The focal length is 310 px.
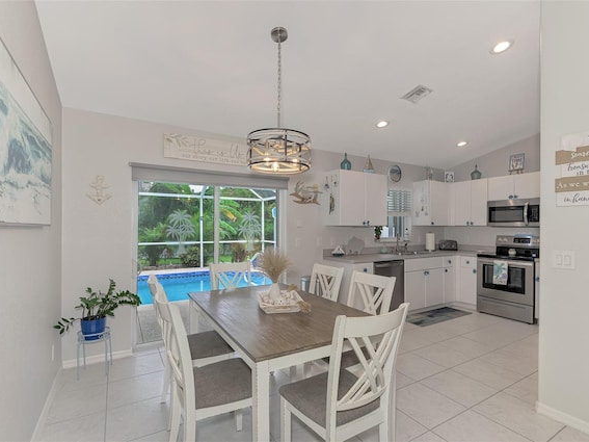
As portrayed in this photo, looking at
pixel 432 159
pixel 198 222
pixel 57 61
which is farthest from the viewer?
pixel 432 159

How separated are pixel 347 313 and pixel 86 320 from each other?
233 cm

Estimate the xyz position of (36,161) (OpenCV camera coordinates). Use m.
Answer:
(-1.58, -0.36, 1.94)

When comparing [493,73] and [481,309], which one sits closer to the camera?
[493,73]

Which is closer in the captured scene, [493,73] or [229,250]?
[493,73]

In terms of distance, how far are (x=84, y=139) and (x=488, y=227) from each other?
5.99m

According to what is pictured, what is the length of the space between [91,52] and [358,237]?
4060mm

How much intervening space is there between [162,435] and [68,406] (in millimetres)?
914

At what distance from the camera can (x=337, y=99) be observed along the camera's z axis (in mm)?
3431

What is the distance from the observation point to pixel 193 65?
2672mm

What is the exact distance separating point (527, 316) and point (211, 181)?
459cm

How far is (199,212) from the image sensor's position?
13.8 feet

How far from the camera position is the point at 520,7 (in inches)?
95.8

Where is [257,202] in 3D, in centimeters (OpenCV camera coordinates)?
(-55, -28, 461)

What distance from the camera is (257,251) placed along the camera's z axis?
4.60 meters

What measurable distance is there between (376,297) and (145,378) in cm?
217

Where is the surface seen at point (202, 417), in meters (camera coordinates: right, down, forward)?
(-0.48, 1.03, 1.64)

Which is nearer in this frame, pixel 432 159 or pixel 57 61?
pixel 57 61

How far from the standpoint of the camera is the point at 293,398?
166 centimetres

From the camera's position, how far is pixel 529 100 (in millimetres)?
3888

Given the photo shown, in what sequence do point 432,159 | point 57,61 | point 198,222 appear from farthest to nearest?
point 432,159, point 198,222, point 57,61

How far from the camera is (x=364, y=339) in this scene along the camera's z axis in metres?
1.43

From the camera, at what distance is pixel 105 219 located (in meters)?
3.17
